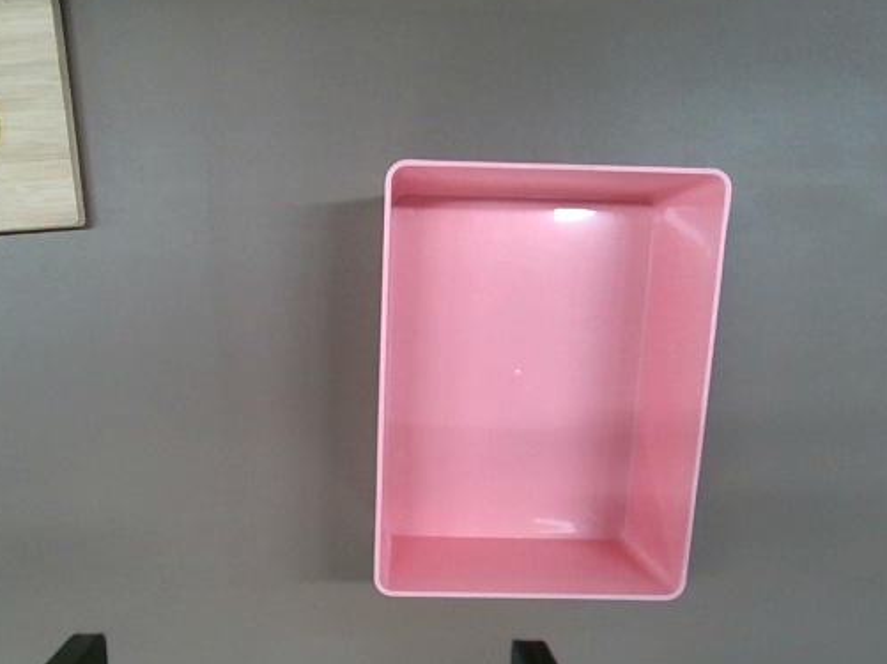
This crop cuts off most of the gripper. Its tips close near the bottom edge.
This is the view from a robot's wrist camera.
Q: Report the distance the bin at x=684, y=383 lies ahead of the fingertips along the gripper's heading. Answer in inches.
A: 14.3 in.
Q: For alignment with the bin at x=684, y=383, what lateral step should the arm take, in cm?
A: Right by 26.2 cm.
